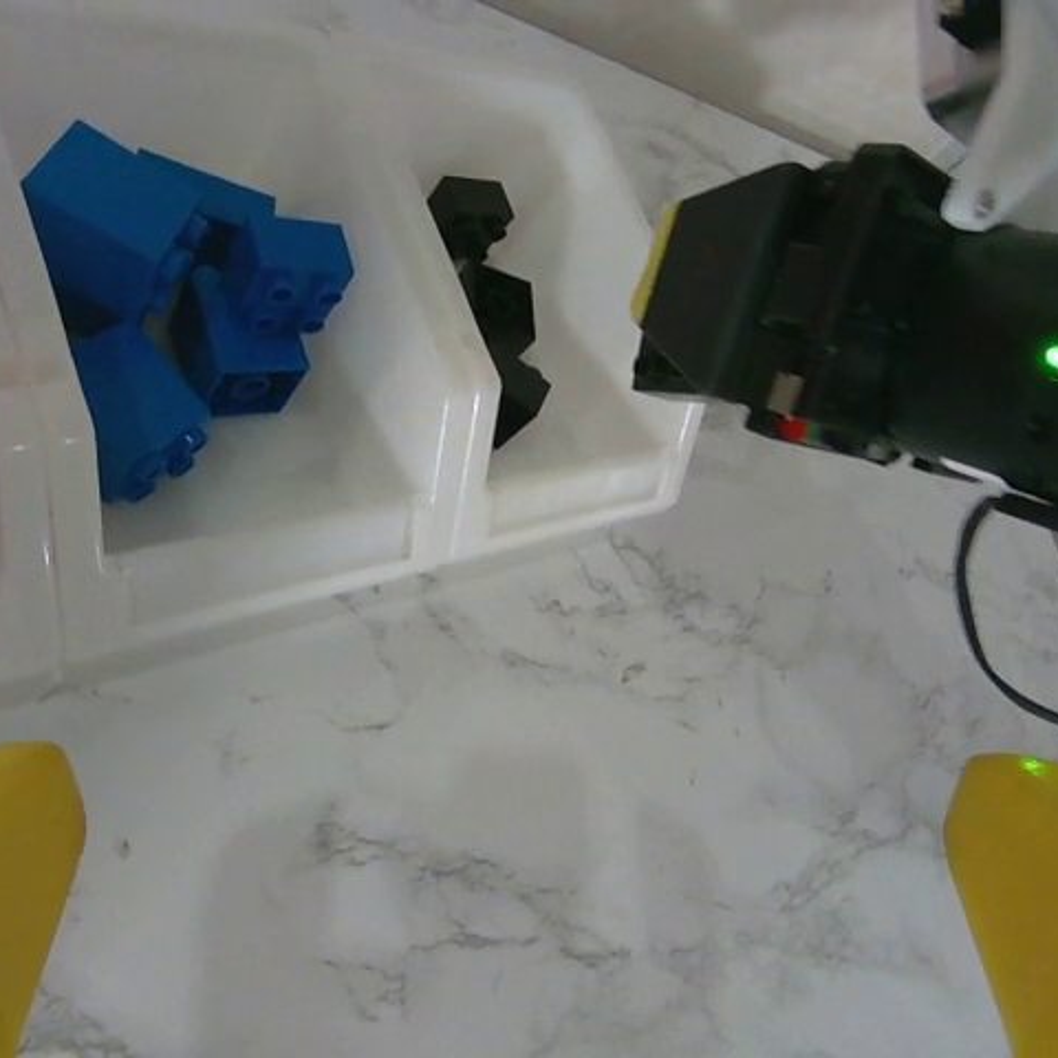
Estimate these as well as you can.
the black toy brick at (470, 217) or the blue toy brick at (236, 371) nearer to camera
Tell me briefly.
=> The blue toy brick, I think.
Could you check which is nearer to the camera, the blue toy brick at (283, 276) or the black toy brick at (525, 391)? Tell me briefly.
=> The blue toy brick is closer.
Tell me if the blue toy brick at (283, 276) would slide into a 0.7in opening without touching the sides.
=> No.
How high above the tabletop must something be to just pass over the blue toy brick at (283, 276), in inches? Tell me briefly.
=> Its top is 2.6in up.
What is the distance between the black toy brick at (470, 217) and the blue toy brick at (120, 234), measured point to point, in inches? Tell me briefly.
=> They're about 6.6in apart.
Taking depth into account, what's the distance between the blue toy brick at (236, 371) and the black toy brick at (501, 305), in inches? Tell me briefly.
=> About 5.2in apart.
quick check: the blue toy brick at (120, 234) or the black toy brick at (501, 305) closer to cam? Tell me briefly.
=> It looks like the blue toy brick is nearer.
